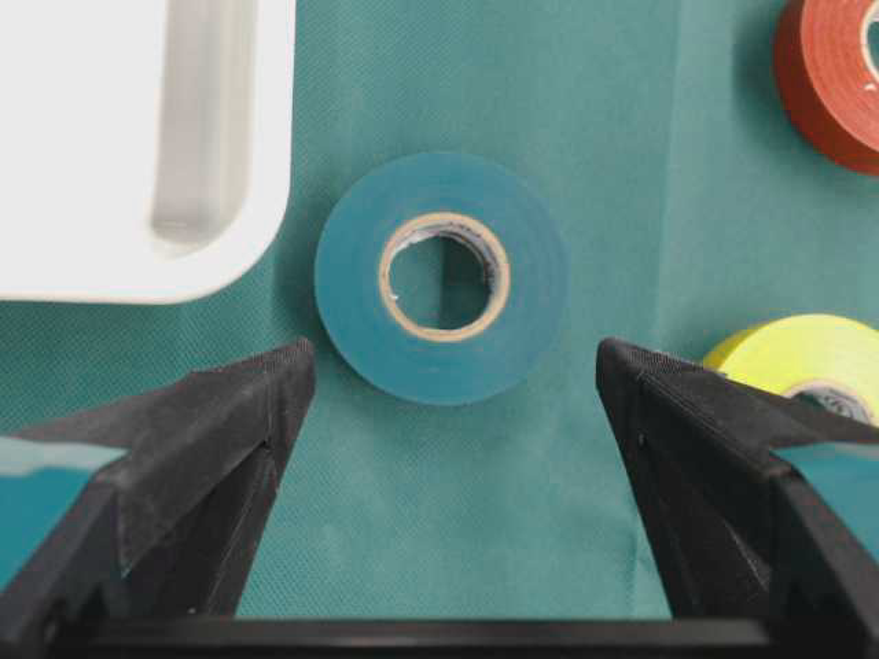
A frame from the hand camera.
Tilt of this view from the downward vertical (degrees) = 9
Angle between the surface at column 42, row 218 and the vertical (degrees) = 90
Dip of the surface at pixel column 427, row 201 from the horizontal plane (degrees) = 2
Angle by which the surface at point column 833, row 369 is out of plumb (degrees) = 87
